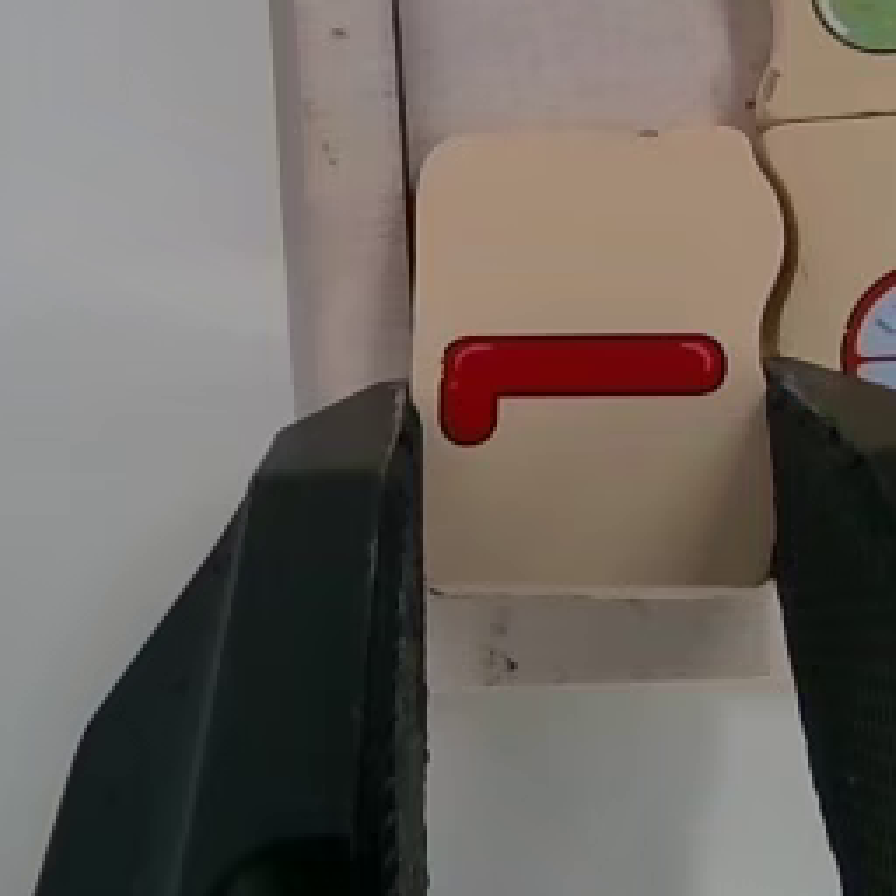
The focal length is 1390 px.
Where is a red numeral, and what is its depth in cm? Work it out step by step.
Location: (596, 358)
Endpoints: (441, 393), (717, 382)
Size in the image = √((717 - 441)² + (393 - 382)²) = 276 px
Physical size ≈ 2.0 cm
Distance = focal length · physical size / size in the image = 1390 · 2.0 / 276 = 10.1 cm
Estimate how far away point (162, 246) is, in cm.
11.6
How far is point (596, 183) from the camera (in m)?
0.105
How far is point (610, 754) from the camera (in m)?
0.113
